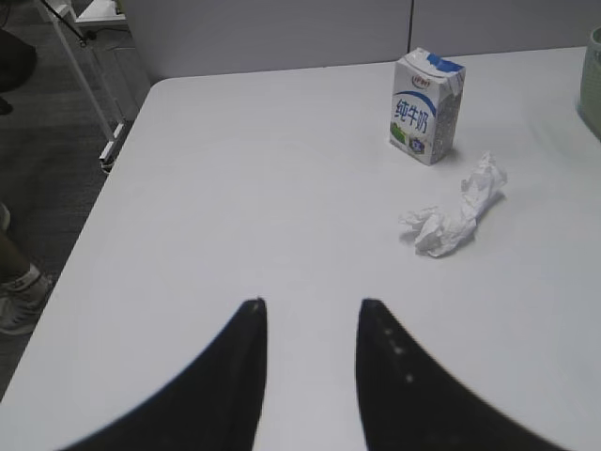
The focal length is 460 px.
1. Quick one: lateral offset from the jaws to the elongated wad located at (447,231)?
5.2 inches right
2. Suppose you drive the end effector forward by 20 inches. Would you still come up short of the elongated wad located at (447,231)?
no
